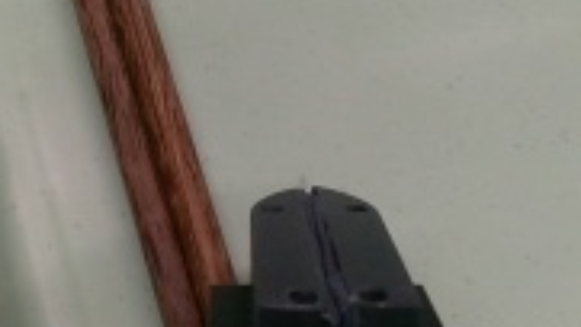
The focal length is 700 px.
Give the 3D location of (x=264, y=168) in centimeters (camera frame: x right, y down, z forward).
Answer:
(-0.5, 0.1, 12.8)

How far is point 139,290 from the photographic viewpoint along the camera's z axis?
0.373ft

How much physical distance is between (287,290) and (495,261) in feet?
0.19

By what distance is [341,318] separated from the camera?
7.7 centimetres

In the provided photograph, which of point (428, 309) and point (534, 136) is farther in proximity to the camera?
point (534, 136)

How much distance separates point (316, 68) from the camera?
141 mm

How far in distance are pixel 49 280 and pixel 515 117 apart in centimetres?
9.3

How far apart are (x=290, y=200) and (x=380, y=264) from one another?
0.067ft

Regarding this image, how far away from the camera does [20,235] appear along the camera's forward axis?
115mm

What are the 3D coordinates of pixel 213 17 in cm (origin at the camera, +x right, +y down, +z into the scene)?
(-1.6, -3.0, 14.5)

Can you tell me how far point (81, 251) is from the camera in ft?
0.38

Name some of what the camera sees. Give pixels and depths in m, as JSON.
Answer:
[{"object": "chopsticks", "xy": [136, 97], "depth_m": 0.131}]

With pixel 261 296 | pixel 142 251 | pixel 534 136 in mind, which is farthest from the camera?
pixel 534 136

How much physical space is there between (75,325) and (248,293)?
0.128ft

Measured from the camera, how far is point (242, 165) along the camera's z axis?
0.420ft

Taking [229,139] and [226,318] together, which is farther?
[229,139]

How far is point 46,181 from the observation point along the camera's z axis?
0.12 meters

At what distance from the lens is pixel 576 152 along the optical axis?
13.8 centimetres
